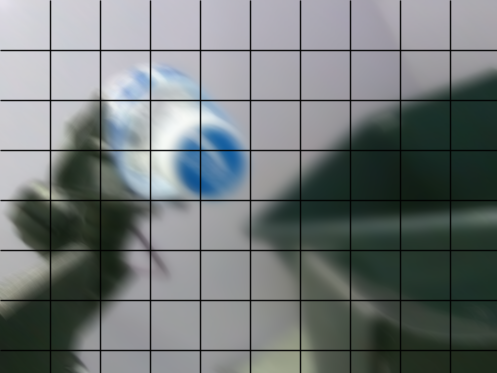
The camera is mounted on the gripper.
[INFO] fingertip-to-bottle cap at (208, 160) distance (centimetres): 3.8
